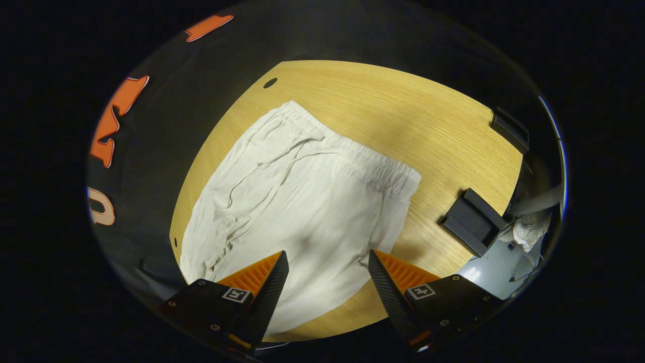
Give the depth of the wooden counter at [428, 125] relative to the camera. The depth is 18.1 centimetres.
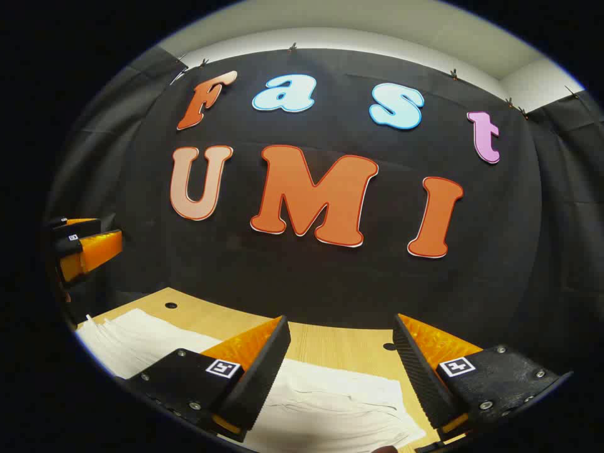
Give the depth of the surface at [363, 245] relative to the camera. The depth is 58.2 centimetres.
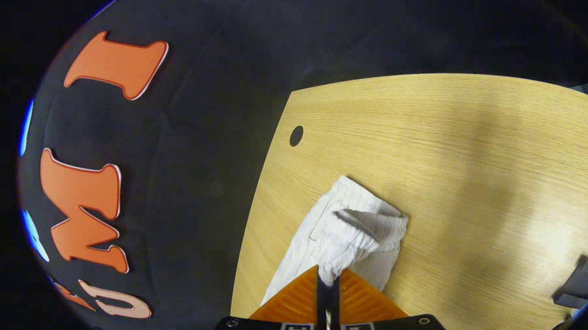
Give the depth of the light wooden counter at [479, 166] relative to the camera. The depth is 15.5 centimetres.
